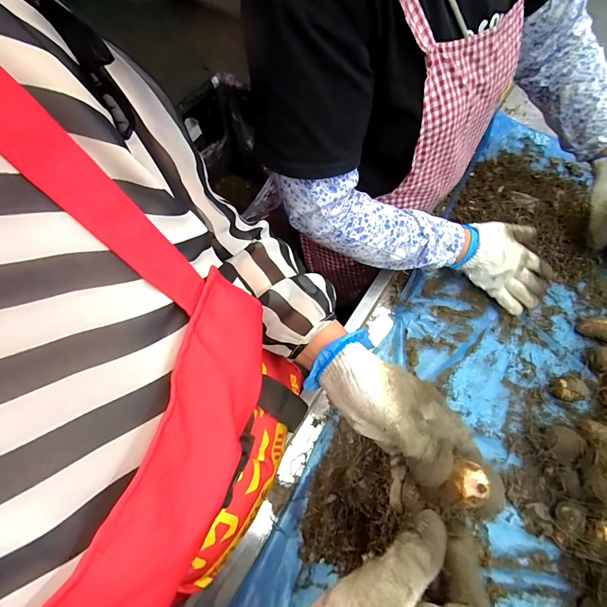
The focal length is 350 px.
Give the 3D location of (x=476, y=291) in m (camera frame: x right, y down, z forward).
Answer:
(0.279, -0.020, 0.532)

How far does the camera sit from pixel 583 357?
1.591ft

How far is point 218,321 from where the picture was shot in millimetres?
232

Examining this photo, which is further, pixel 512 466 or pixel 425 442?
pixel 512 466

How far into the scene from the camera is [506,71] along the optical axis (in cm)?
38.3

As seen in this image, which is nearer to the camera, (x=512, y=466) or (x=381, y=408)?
(x=381, y=408)

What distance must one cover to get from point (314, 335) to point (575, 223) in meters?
0.548

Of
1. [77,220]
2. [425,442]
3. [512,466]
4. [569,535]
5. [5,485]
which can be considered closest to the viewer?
[5,485]

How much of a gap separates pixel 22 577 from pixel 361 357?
0.786 ft

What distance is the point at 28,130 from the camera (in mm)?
156

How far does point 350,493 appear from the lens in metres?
0.417

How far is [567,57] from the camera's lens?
1.497ft

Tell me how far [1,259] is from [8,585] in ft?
0.409

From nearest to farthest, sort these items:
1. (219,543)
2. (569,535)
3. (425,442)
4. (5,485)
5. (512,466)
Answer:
1. (5,485)
2. (425,442)
3. (219,543)
4. (569,535)
5. (512,466)

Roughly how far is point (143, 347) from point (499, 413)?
0.462 m

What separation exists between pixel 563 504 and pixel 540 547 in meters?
0.056

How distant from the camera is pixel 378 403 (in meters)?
0.290

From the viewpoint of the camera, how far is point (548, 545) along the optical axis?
0.406 metres

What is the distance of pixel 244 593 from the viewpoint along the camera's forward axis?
0.387 m

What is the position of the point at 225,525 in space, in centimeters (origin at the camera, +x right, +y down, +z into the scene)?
(-6.2, 18.3, 31.6)

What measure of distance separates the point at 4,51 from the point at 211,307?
14.9 cm

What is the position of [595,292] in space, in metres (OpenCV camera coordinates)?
(0.481, -0.019, 0.528)

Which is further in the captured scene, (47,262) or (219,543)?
(219,543)
